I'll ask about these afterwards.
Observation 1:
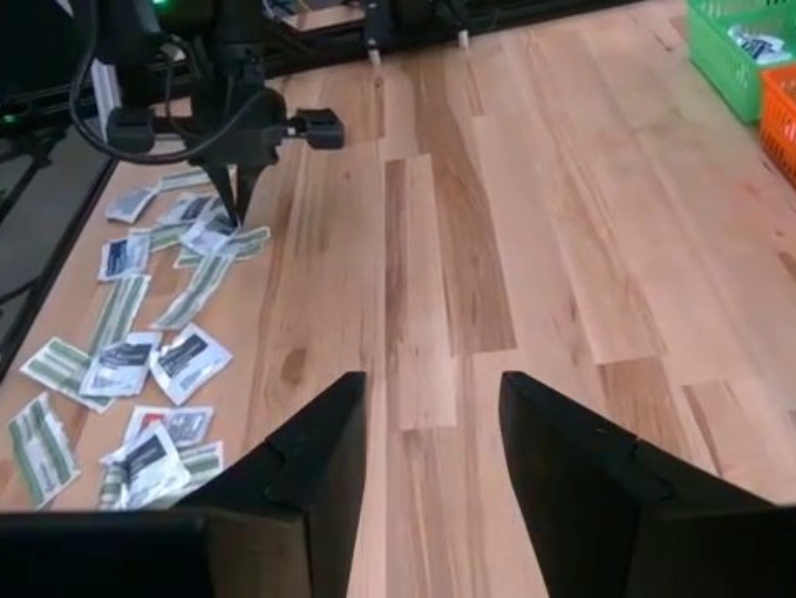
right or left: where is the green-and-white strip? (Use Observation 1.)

Left

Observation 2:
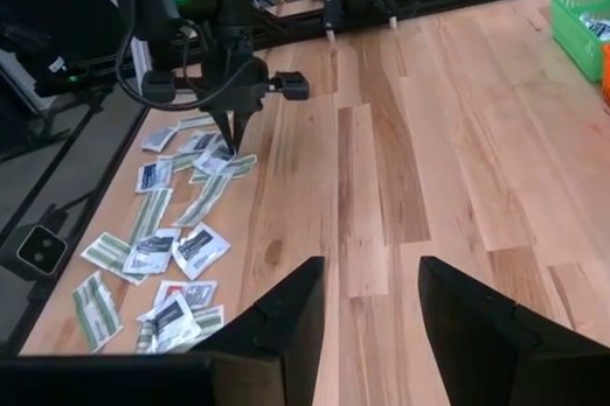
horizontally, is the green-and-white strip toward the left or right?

Left

